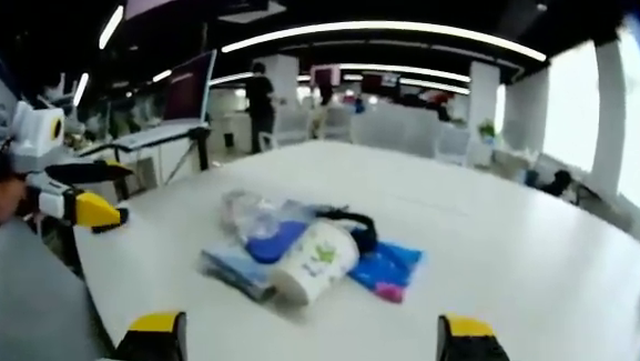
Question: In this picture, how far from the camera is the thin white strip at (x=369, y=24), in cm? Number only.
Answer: 293.9

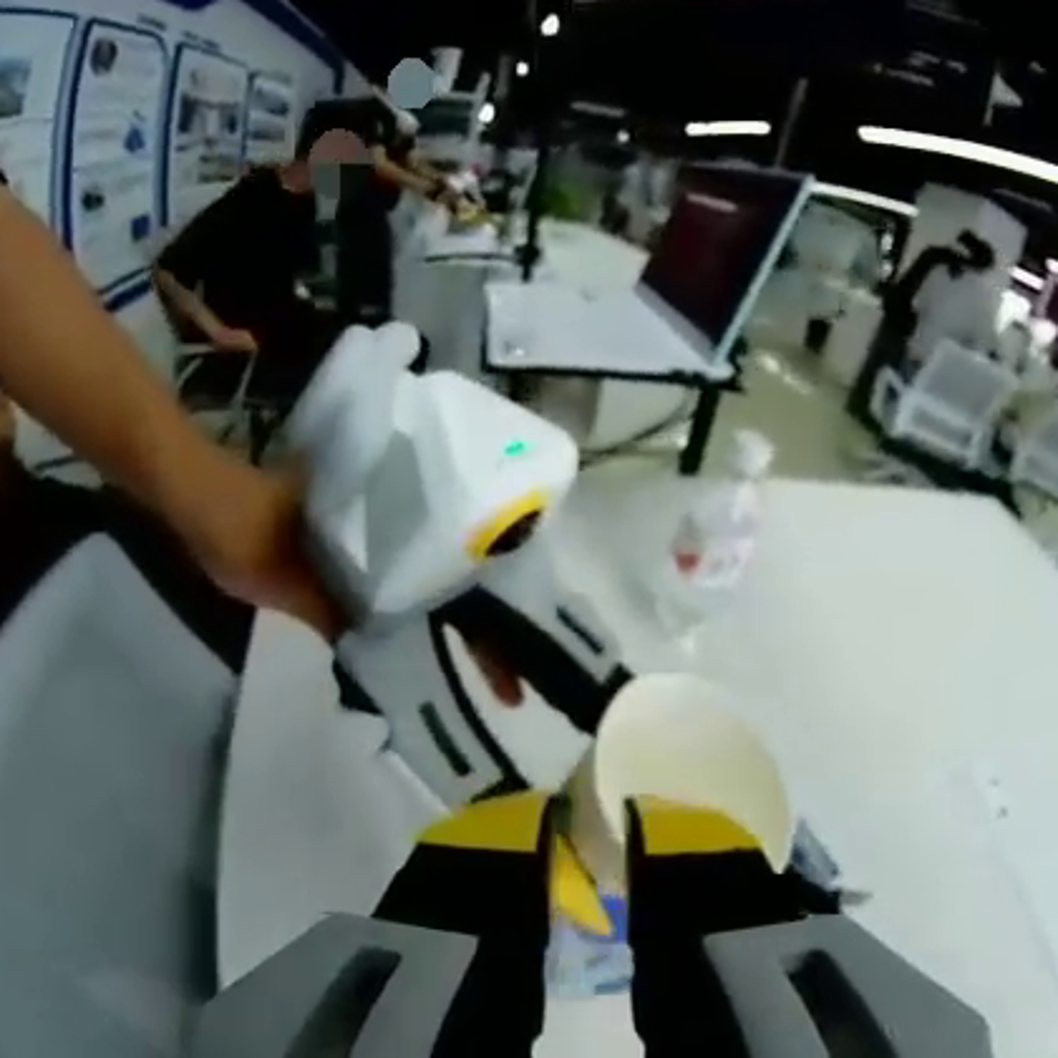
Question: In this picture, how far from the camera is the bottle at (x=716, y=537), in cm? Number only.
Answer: 37.4

